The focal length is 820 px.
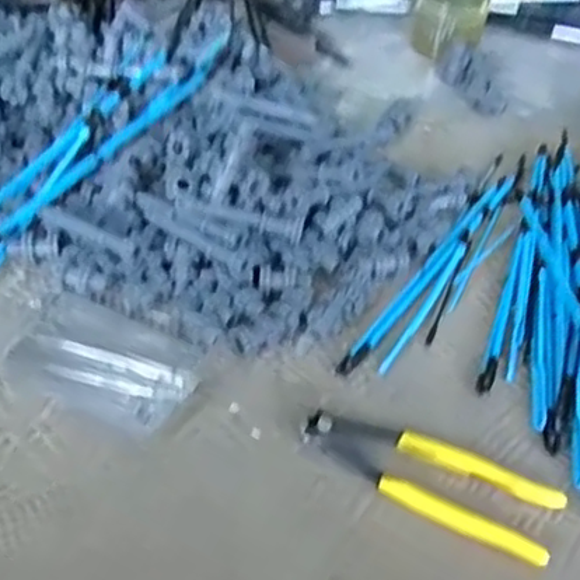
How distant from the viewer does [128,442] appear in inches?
20.16

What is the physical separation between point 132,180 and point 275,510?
0.290 metres

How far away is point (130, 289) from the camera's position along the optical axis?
588 mm

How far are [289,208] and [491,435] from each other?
22.5 centimetres

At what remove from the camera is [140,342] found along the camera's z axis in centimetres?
56.6

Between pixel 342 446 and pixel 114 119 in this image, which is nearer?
pixel 342 446

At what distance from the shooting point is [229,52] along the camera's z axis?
0.748 meters

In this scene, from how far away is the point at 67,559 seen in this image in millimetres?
461

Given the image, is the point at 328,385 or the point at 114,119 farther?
the point at 114,119

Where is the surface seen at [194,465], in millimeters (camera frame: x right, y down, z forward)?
(-60, 111, 503)

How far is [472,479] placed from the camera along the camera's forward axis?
0.503m

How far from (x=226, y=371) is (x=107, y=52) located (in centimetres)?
34.2

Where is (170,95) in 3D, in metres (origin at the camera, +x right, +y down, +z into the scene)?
(-0.101, -0.159, 0.712)

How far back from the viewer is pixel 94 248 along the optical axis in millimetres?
601

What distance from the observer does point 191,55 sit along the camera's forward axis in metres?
0.744

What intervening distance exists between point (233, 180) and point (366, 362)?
16.9 centimetres

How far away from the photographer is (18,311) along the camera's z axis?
1.897 ft

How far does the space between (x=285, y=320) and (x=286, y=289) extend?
2.7cm

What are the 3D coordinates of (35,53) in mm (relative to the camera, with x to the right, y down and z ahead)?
(-217, -197, 729)

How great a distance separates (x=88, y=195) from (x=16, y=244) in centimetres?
7.1
